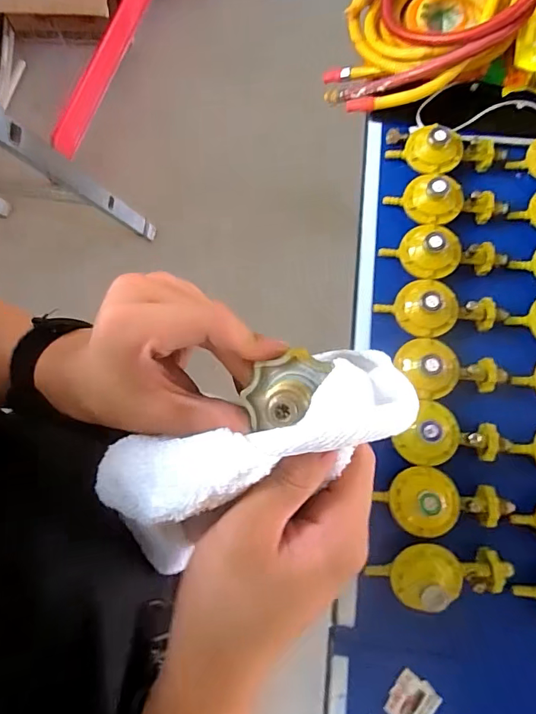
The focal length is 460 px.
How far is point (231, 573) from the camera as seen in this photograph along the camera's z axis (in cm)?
19.5

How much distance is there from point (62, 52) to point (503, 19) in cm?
173.8

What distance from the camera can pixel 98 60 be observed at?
1.406 m

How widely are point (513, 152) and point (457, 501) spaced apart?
55.6 centimetres

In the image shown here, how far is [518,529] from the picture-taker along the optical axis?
63.0 centimetres

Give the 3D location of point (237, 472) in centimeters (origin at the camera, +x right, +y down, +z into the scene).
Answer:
(-1.3, 4.7, 19.5)

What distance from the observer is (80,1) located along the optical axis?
56.06 inches

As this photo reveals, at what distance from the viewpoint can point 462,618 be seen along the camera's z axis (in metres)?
0.617

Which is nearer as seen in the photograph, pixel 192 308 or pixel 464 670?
pixel 192 308

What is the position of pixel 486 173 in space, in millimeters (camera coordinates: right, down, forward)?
(356, -303, 753)

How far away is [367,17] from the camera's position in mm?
757

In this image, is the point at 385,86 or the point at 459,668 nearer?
the point at 459,668

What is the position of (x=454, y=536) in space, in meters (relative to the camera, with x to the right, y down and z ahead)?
(0.238, 0.226, 0.623)

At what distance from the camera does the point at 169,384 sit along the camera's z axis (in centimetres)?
22.4

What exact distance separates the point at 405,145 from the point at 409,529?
22.29 inches

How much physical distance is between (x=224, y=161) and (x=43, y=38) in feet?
3.006

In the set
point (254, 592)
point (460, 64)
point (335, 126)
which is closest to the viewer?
point (254, 592)

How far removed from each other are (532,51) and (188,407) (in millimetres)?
806

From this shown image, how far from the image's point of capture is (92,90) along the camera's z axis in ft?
4.803

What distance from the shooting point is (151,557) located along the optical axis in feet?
1.262

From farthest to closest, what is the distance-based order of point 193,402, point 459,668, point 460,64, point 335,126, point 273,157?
point 273,157
point 335,126
point 460,64
point 459,668
point 193,402

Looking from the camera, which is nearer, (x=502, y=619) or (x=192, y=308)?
(x=192, y=308)

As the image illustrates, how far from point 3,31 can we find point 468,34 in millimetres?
1752
